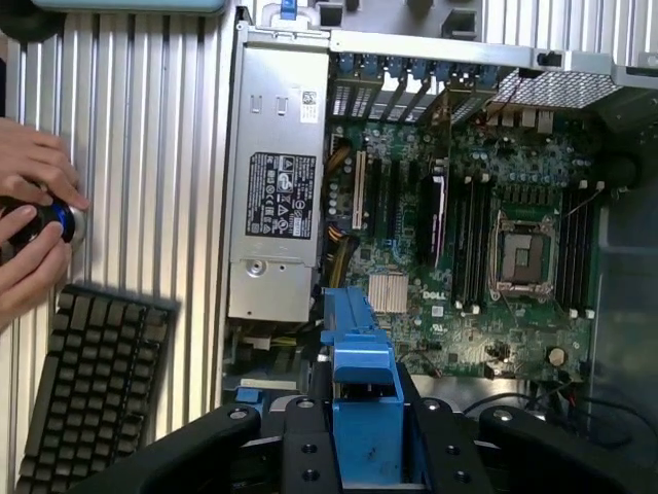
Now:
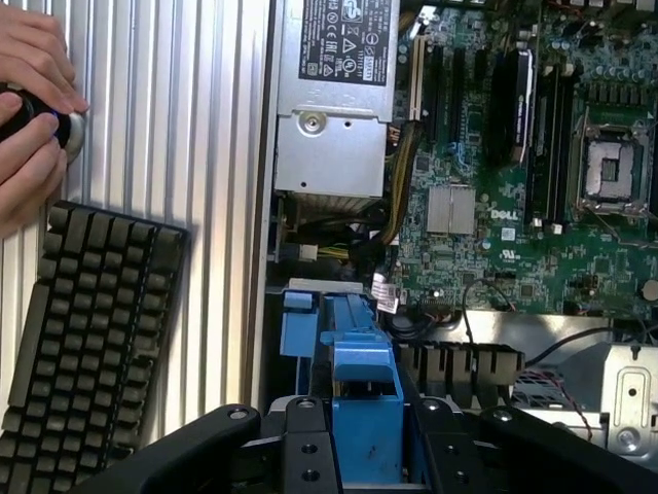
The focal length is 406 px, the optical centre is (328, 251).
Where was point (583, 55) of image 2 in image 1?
[500, 161]
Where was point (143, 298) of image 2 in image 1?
[135, 366]
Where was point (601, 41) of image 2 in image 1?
[514, 151]
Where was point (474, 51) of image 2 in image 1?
[409, 160]
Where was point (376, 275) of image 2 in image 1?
[320, 356]
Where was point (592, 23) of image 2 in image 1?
[505, 138]
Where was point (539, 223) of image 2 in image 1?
[460, 306]
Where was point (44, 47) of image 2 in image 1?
[55, 163]
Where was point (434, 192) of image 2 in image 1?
[374, 279]
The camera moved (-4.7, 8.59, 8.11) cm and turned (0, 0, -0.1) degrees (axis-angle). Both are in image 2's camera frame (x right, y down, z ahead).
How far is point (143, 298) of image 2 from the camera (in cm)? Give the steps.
Match in image 1: (135, 366)
Lens distortion: small
With the camera's turn undone = (135, 366) rotated by (0, 0, 0.1) degrees = (135, 366)
Shift in y = 366 − 298 = 68 px
Pixels from centre = 366 − 251 = 115 px
Depth = (focal length × move down − pixels from centre × move ahead) ÷ shift = (406 × 8.59 − 115 × 8.11) ÷ 68 = (3487.54 − 932.65) ÷ 68 = 2554.89 ÷ 68 = 37.6 cm
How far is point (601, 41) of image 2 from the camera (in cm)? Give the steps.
Match in image 1: (514, 151)
Lens distortion: small
With the camera's turn undone = (514, 151) rotated by (0, 0, 0.1) degrees = (514, 151)
Shift in y = 151 − 41 = 110 px
Pixels from centre = 151 − 251 = -100 px
Depth = (focal length × move down − pixels from centre × move ahead) ÷ shift = (406 × 8.59 − (-100) × 8.11) ÷ 110 = (3487.54 − (-811)) ÷ 110 = 4298.54 ÷ 110 = 39.1 cm
